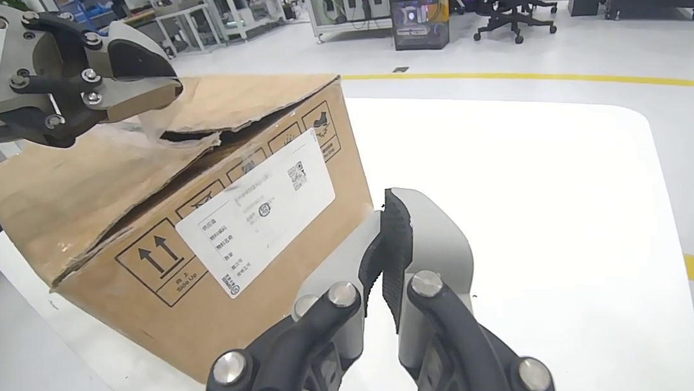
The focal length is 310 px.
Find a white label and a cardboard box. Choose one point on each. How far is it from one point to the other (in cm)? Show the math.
White label: pixel (247, 223), depth ~ 22.8 cm
Cardboard box: pixel (101, 223), depth ~ 16.7 cm
Gap across the image ~ 5.6 cm
Depth gap = 22.8 - 16.7 = 6.1 cm
Distance = sqrt(gap across the image**2 + depth gap**2) = sqrt(5.6**2 + 6.1**2) = 8.3 cm
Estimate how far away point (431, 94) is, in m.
2.09
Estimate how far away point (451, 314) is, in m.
0.08
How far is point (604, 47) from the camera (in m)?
2.25
